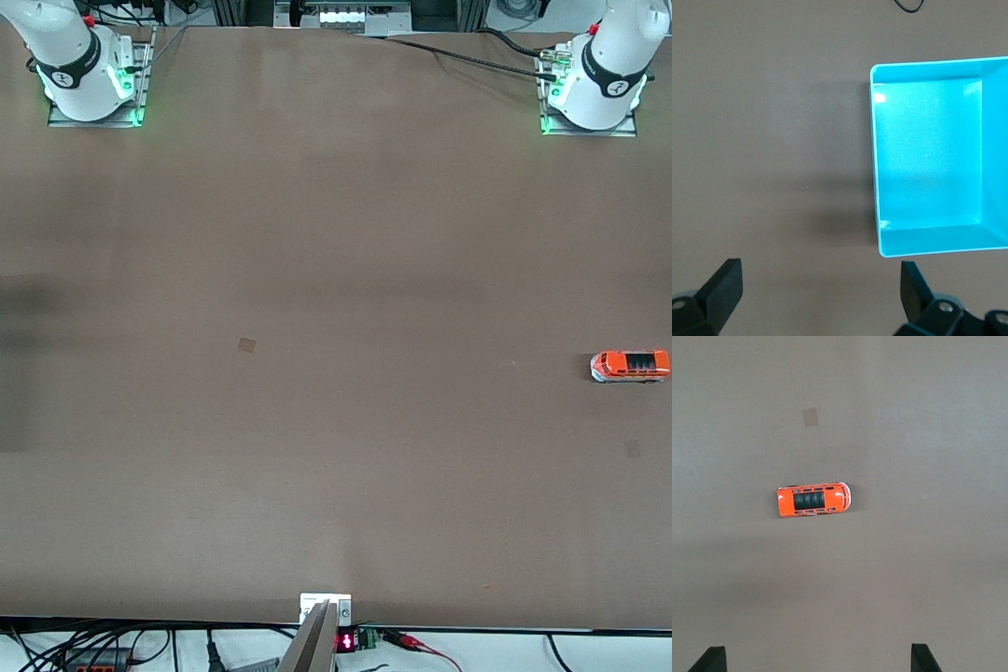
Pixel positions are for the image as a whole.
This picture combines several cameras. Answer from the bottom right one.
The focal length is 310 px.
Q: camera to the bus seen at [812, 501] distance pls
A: Around 51.0 cm.
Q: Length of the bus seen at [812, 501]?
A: Around 11.9 cm.
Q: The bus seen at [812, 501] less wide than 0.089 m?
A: Yep.
